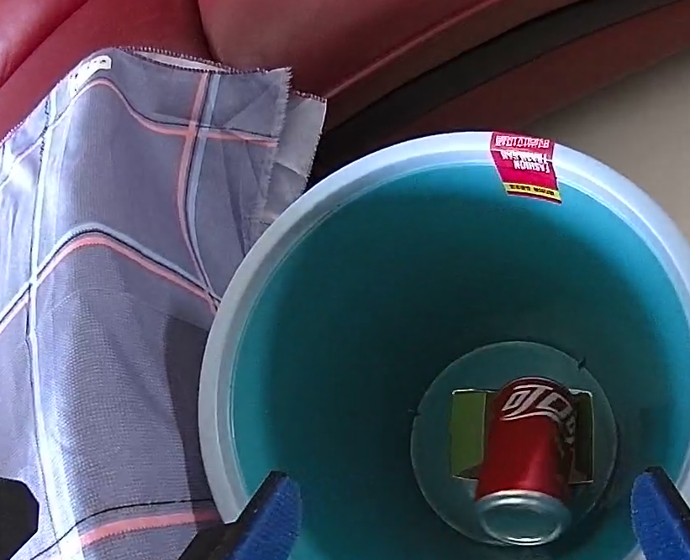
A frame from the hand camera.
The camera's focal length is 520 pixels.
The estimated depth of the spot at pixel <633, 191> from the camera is 189 mm.
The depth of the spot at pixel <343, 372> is 333 mm.
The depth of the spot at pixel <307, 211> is 257 mm.
